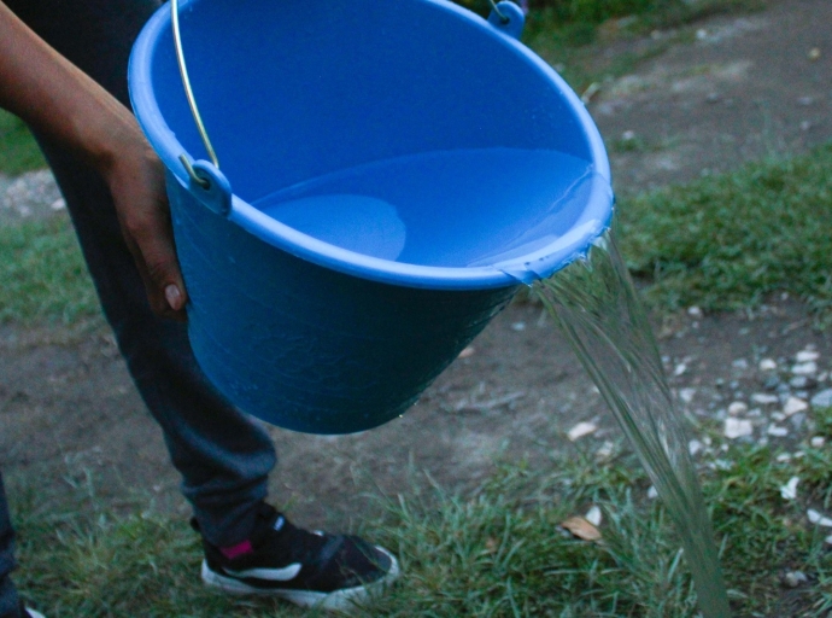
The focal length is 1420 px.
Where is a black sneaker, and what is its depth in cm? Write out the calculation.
Position in the image: (300, 565)
Opposite edges: (206, 555), (397, 575)
Span in pixels = √((397 - 206)² + (575 - 555)²) = 192 px
True span ≈ 25.0 cm
Depth = focal length × true span / span in pixels = 1420 × 25.0 / 192 = 184.9 cm
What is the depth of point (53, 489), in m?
2.18
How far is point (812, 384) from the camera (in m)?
2.09
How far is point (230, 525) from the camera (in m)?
1.82
